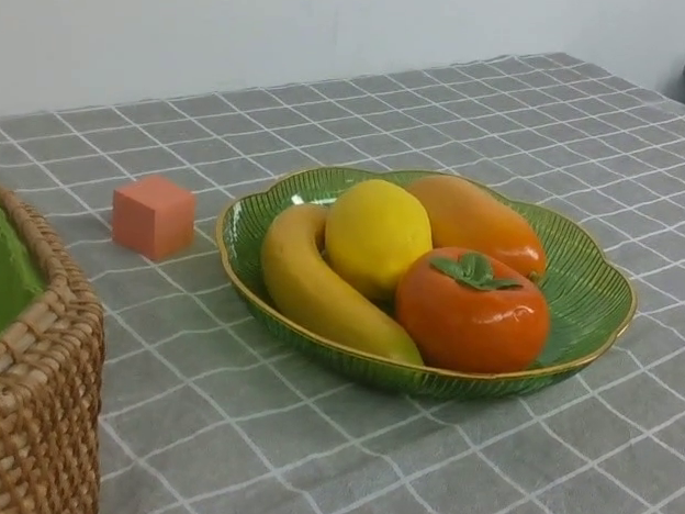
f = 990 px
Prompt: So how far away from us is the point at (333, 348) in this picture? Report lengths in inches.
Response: 20.5 inches

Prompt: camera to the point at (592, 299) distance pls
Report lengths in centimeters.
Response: 62.2 centimeters

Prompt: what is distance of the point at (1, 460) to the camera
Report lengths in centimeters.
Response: 31.6 centimeters

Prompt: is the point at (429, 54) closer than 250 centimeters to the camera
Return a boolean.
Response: true

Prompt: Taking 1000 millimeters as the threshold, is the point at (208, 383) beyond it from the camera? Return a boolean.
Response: false

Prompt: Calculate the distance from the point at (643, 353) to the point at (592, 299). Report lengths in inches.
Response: 2.2 inches

